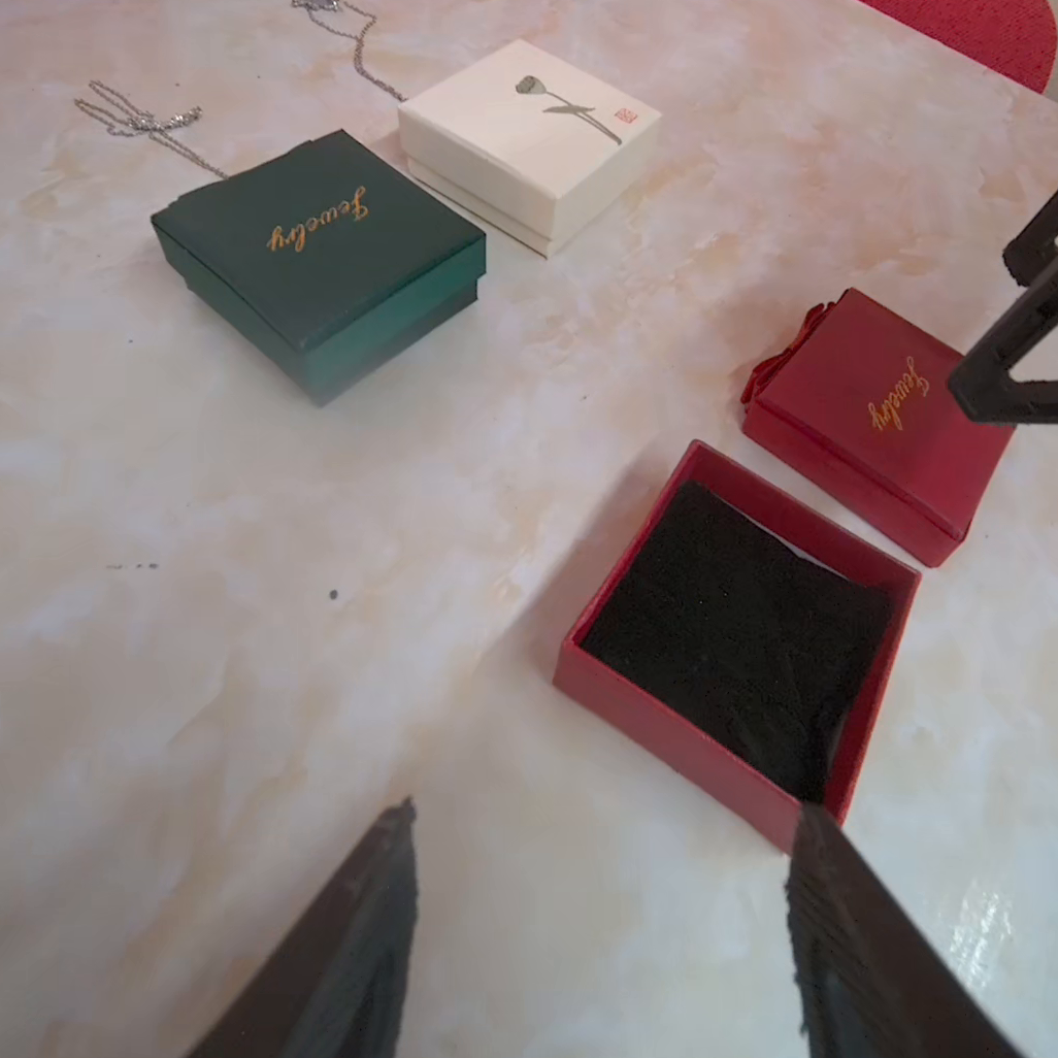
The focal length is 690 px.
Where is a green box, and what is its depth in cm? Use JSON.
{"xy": [313, 245], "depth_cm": 24.7}
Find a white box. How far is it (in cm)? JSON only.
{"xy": [527, 138], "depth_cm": 30.5}
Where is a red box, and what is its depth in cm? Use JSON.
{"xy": [857, 414], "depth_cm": 26.1}
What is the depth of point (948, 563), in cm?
25.5
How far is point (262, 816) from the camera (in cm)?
17.9
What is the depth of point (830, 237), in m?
0.36
